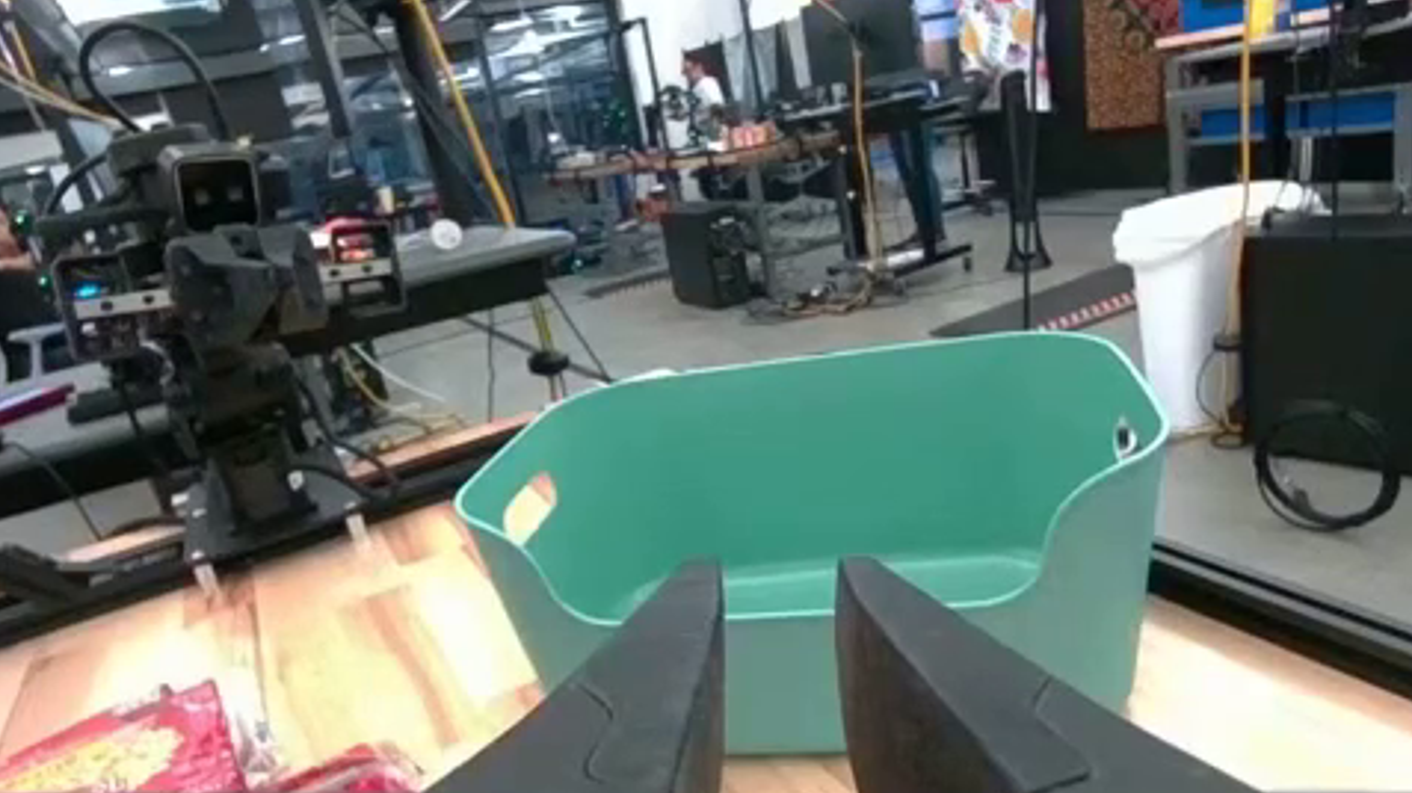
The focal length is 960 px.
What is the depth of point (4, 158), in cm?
444.7
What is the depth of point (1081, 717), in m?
0.068
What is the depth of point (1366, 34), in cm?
226.0
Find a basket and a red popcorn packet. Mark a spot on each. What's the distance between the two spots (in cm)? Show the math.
Basket: pixel (951, 457), depth ~ 49.0 cm
Red popcorn packet: pixel (155, 750), depth ~ 46.1 cm
Gap in the image plane ~ 41.7 cm
Depth gap = 49.0 - 46.1 = 2.9 cm
Straight-line distance = sqrt(gap in the image plane**2 + depth gap**2) = sqrt(41.7**2 + 2.9**2) = 41.8 cm
